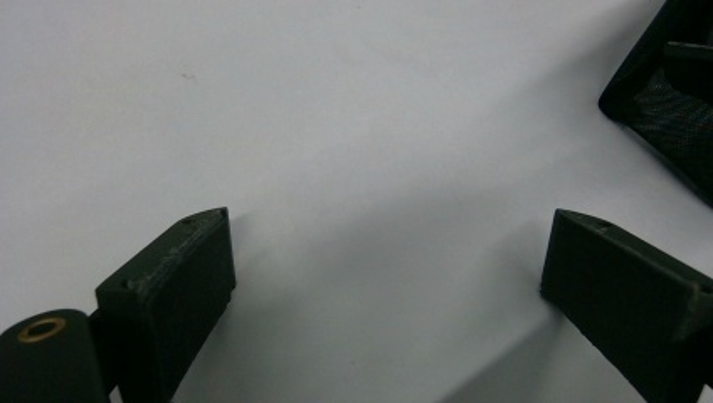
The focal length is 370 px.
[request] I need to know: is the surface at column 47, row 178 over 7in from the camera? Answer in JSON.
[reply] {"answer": false}
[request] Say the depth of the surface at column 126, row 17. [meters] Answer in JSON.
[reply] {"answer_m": 0.159}
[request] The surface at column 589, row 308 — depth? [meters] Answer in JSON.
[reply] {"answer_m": 0.076}
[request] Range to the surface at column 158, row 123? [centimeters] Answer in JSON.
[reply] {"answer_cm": 13.0}
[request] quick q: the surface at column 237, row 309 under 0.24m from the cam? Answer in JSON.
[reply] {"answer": true}
